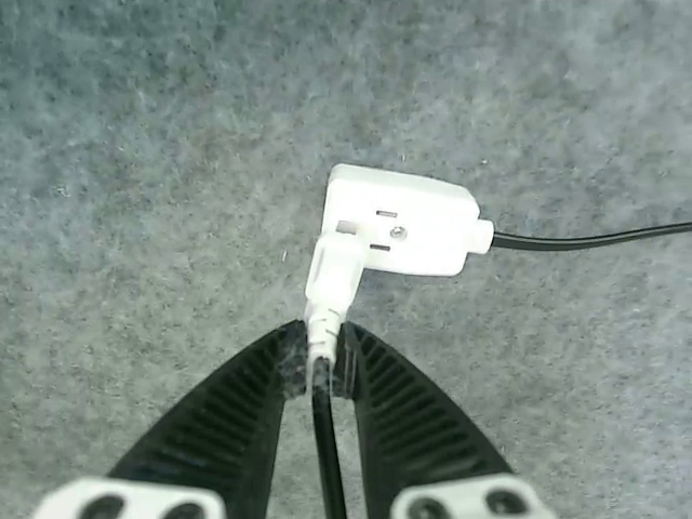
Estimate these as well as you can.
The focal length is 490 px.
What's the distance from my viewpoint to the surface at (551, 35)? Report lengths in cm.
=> 14.7 centimeters
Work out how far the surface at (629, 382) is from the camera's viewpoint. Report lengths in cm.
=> 20.8 centimeters
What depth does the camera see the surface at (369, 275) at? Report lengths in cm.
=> 18.7 centimeters
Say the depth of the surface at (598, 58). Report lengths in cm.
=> 15.0 centimeters
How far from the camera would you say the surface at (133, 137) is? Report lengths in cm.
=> 16.4 centimeters
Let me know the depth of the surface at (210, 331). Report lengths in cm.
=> 20.0 centimeters
